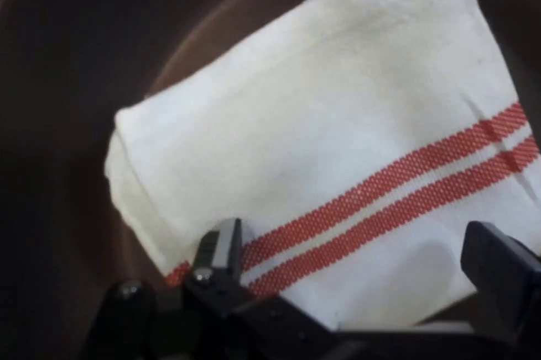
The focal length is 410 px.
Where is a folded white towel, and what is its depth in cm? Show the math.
Location: (317, 133)
Edge pixels: (162, 272), (511, 78)
Span in the image = √((511 − 162)² + (272 − 78)²) = 399 px
Actual span ≈ 15.3 cm
Depth = focal length × actual span / span in the image = 410 × 15.3 / 399 = 15.7 cm
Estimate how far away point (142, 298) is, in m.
0.104
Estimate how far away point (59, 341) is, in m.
0.161
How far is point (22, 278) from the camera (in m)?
0.152
